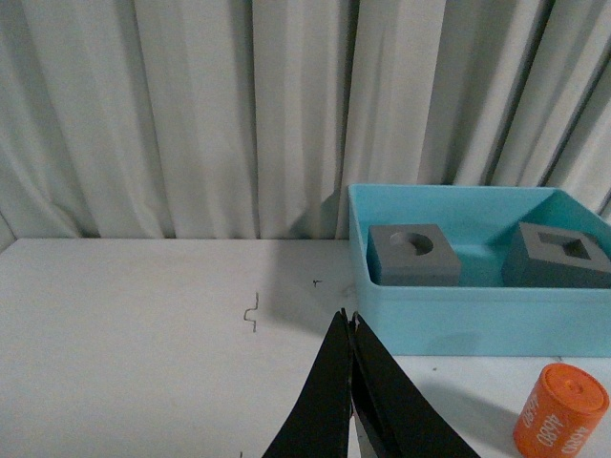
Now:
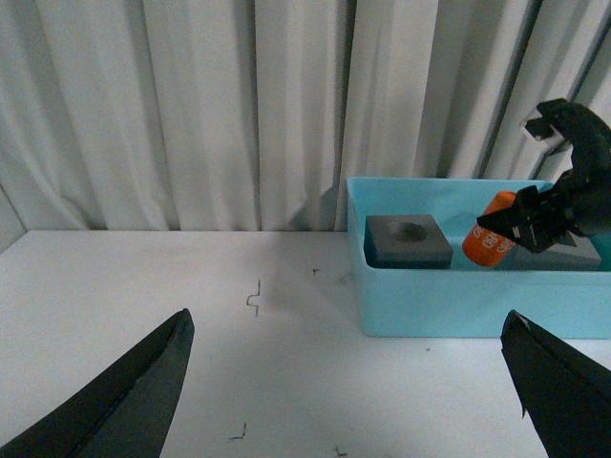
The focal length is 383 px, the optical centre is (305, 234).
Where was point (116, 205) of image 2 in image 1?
[109, 213]
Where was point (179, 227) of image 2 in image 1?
[175, 235]
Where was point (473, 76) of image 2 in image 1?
[481, 79]
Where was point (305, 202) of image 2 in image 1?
[305, 209]
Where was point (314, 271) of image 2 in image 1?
[315, 282]
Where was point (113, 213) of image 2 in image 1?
[105, 220]
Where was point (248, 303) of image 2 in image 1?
[245, 318]
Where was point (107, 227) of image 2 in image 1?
[100, 235]
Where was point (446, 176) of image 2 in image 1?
[452, 182]
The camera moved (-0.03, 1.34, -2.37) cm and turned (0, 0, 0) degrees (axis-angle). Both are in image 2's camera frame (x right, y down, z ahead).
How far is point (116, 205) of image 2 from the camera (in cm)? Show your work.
Match in image 1: (109, 213)
Lens distortion: small
With the camera's turn undone = (109, 213) rotated by (0, 0, 0) degrees = (109, 213)
Parallax in y = 213 − 205 = 8 px, too small to triangulate
Depth ≈ 60.1 cm
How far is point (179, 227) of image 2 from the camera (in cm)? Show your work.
Match in image 1: (175, 235)
Lens distortion: small
With the camera's turn undone = (175, 235) rotated by (0, 0, 0) degrees = (175, 235)
Parallax in y = 235 − 227 = 8 px, too small to triangulate
Depth ≈ 64.0 cm
